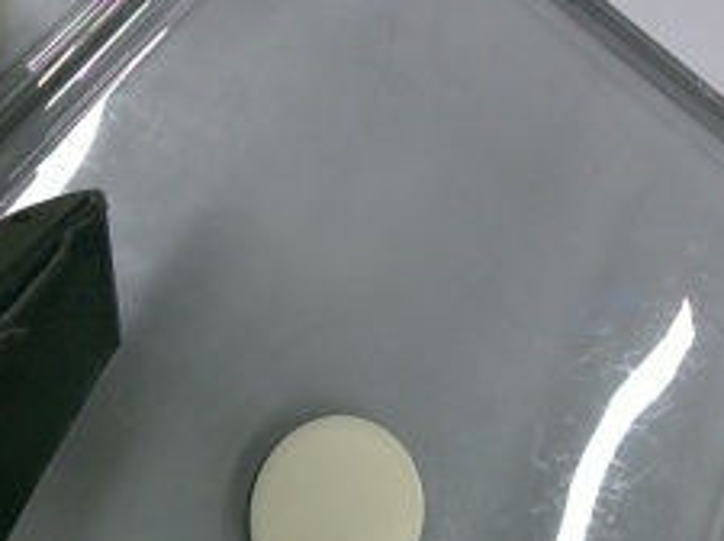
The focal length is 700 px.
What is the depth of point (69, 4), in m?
0.152
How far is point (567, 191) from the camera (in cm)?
18.1
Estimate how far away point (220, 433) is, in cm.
13.7
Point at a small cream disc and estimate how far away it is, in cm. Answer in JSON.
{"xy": [339, 507], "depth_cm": 13.5}
